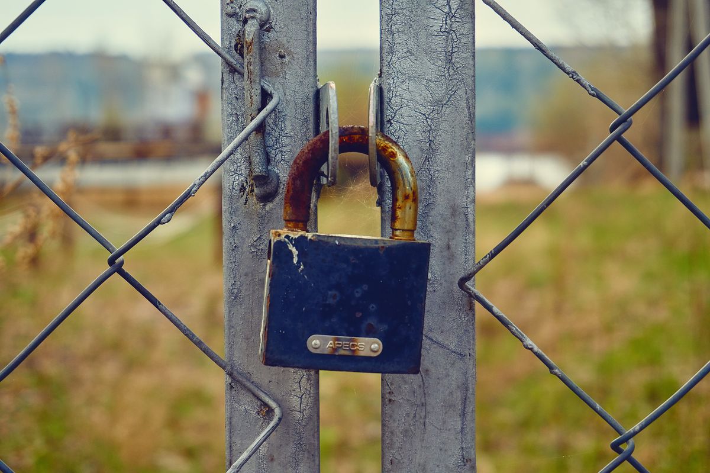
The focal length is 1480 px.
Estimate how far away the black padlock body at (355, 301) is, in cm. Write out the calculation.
Endpoints: (264, 301), (425, 301)
Actual size ≈ 6.4 cm
Apparent size = 425 - 264 = 161 px
Depth = focal length · actual size / apparent size = 1480 · 6.4 / 161 = 58.8 cm
